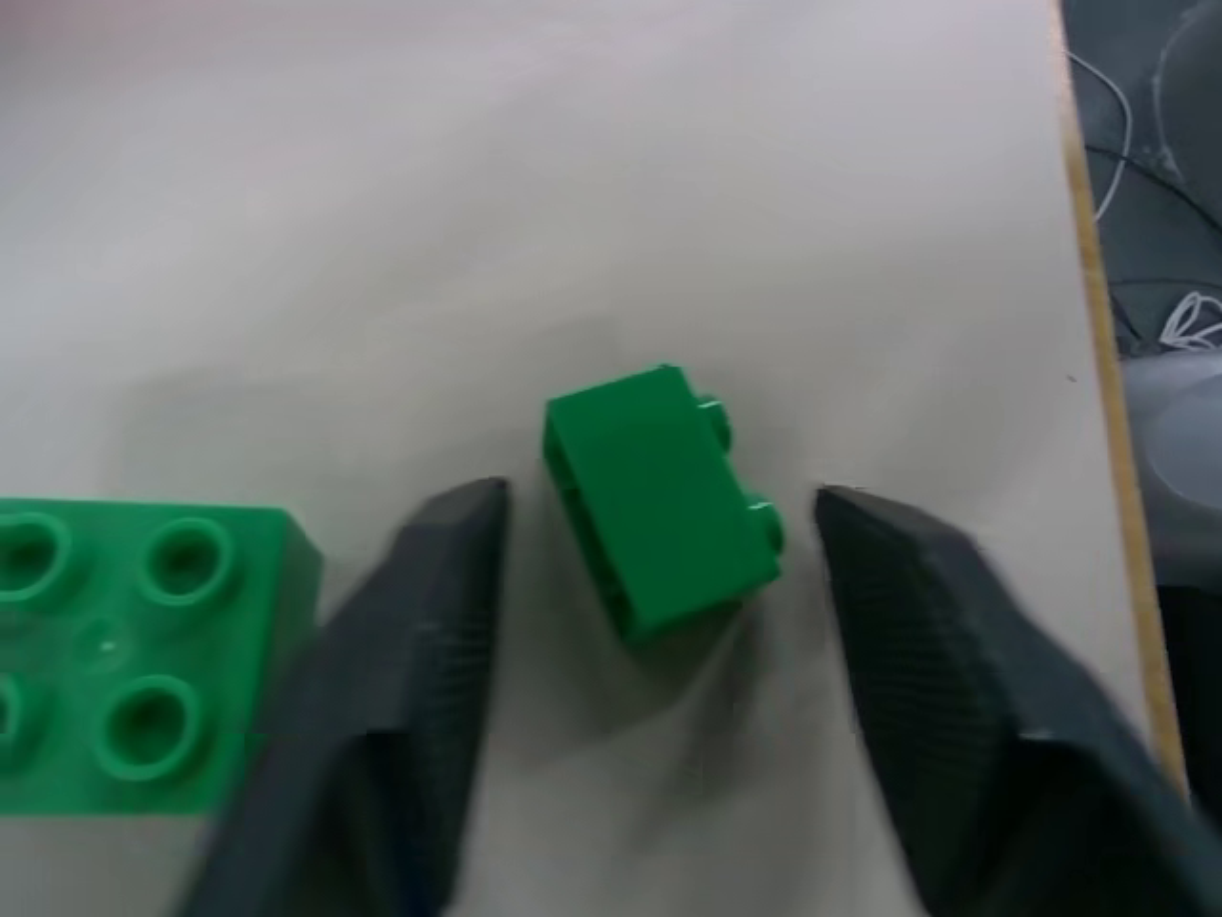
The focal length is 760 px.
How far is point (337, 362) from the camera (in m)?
0.11
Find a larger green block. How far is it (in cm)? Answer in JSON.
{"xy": [125, 652], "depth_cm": 7.7}
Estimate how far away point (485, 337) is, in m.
0.12
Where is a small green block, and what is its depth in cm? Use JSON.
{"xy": [659, 501], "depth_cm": 9.3}
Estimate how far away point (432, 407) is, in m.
0.11
